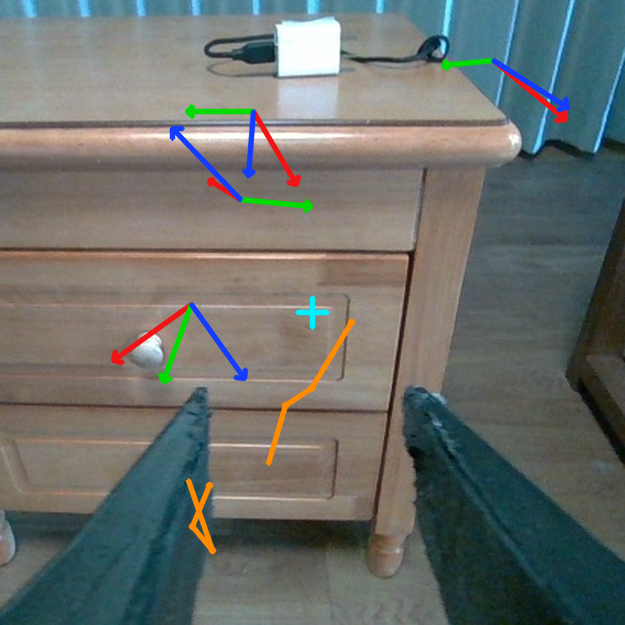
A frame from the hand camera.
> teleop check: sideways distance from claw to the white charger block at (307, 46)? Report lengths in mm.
34 to the right
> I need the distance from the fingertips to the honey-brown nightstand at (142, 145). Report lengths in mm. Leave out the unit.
288
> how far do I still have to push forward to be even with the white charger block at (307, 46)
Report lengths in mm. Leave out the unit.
386
